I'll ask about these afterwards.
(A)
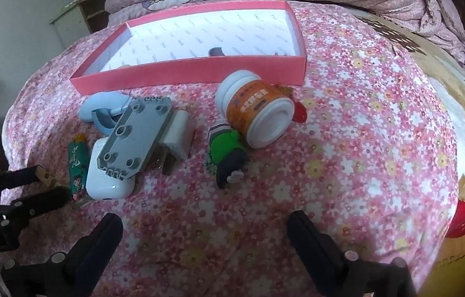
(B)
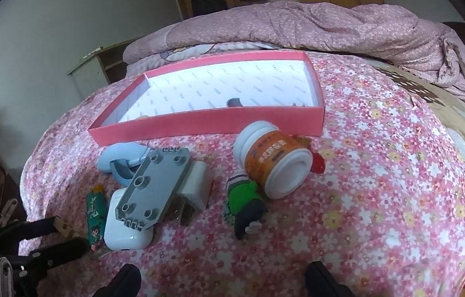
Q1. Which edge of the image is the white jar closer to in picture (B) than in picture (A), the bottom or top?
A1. bottom

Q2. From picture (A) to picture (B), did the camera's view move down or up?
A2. up

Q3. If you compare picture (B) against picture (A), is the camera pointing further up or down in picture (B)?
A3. up

